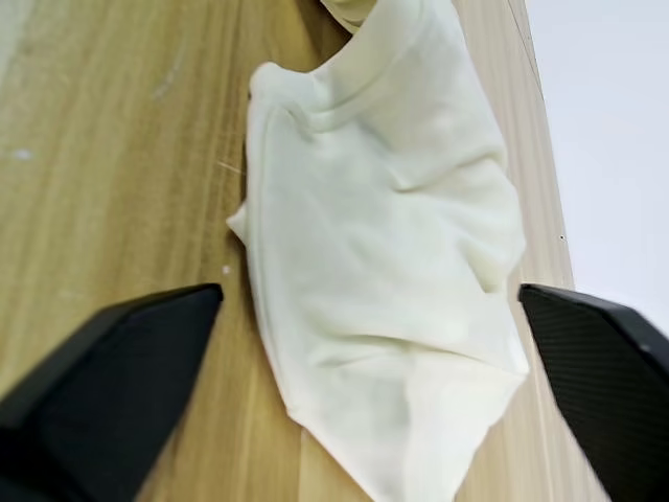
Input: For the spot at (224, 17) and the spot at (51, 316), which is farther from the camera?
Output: The spot at (224, 17)
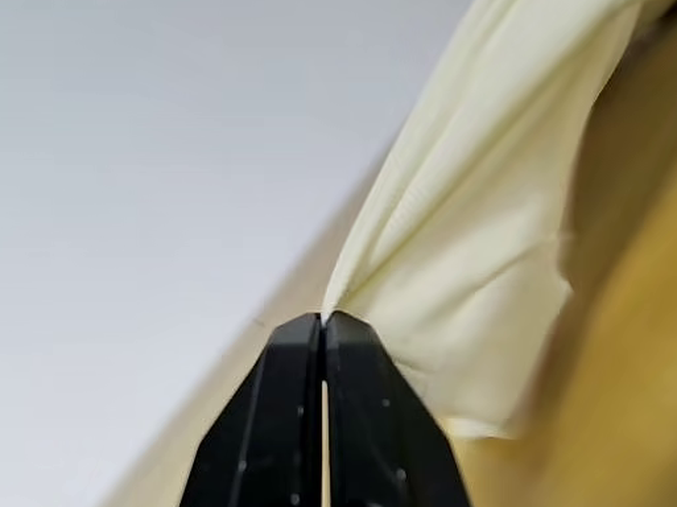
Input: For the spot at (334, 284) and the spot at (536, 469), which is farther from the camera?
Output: The spot at (536, 469)
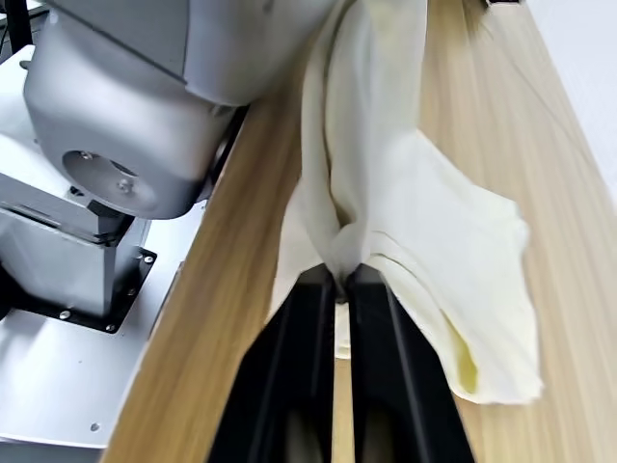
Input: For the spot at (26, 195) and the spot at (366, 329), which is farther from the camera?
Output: The spot at (26, 195)
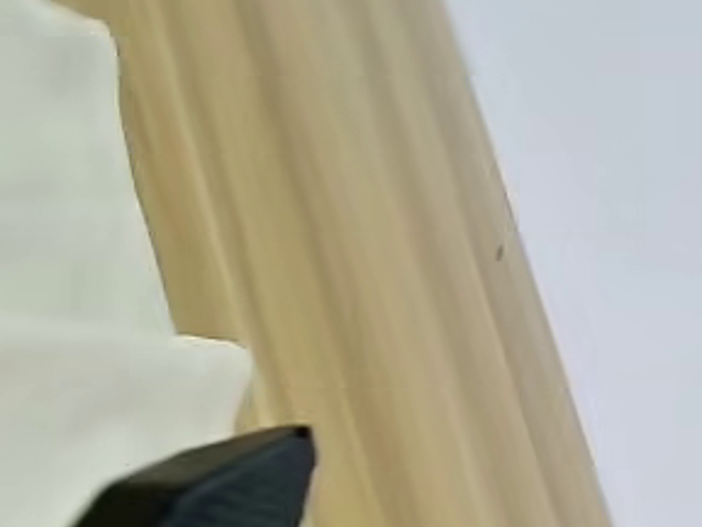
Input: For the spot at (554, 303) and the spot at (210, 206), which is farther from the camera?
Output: The spot at (554, 303)
